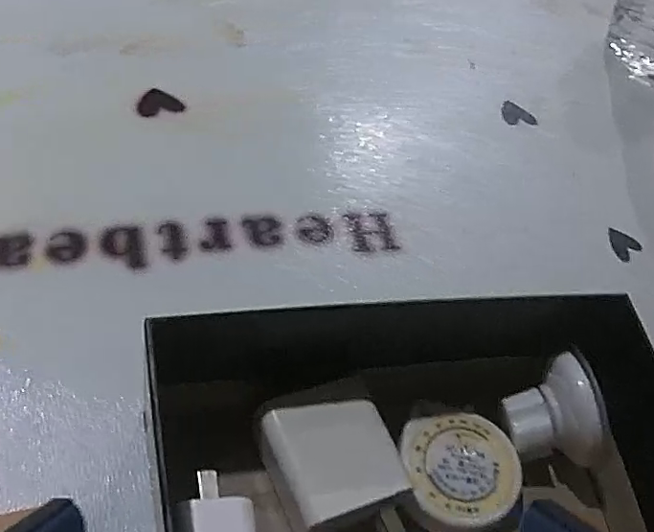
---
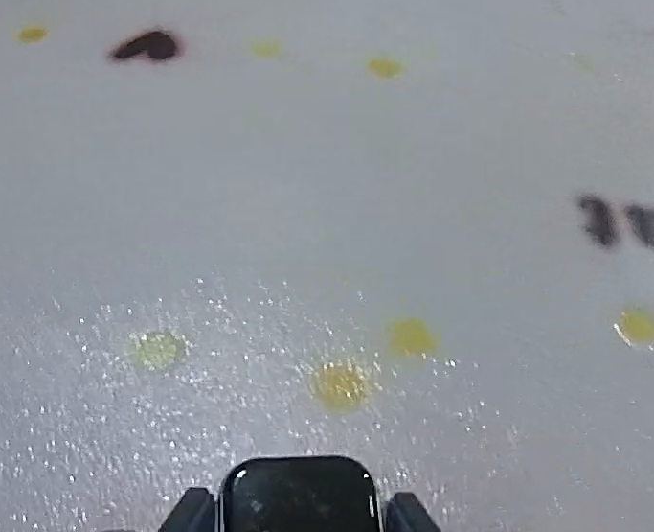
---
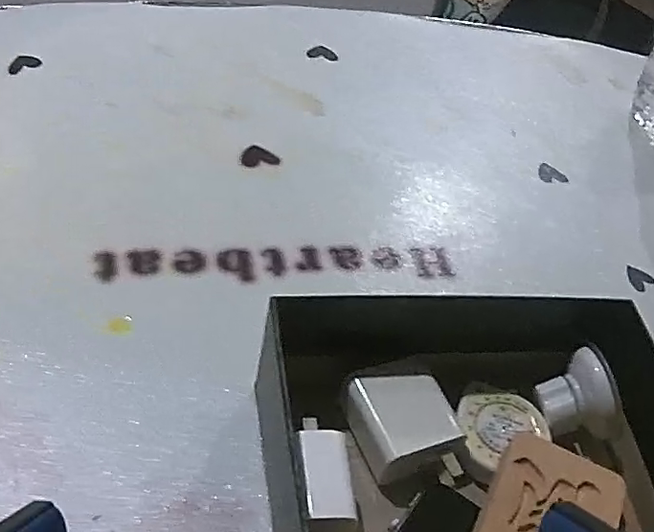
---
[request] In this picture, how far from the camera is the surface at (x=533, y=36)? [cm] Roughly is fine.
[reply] 75 centimeters
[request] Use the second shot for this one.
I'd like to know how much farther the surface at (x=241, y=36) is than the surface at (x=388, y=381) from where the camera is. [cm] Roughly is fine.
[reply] 11 centimeters
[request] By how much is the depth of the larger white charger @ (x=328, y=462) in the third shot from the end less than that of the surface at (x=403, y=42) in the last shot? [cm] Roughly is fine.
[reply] 42 centimeters
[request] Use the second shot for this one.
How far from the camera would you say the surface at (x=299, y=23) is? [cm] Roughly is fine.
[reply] 32 centimeters
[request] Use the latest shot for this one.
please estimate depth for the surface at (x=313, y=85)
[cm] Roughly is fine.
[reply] 58 centimeters
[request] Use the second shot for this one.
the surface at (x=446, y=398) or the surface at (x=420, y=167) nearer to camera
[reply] The surface at (x=446, y=398)
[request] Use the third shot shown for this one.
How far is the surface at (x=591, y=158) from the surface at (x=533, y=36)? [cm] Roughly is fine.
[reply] 23 centimeters
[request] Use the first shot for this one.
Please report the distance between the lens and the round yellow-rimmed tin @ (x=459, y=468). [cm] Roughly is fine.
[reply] 27 centimeters
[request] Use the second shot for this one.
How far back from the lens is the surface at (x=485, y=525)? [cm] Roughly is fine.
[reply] 17 centimeters
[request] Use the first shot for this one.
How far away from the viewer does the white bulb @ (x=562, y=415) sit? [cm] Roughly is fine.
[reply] 28 centimeters
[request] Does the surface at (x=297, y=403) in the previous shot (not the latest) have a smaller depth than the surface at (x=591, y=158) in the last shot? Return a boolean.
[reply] True
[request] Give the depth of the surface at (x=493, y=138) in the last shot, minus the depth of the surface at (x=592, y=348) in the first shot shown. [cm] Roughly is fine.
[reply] 28 centimeters
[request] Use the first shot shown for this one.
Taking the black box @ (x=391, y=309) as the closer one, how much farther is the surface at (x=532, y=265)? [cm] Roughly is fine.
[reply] 13 centimeters
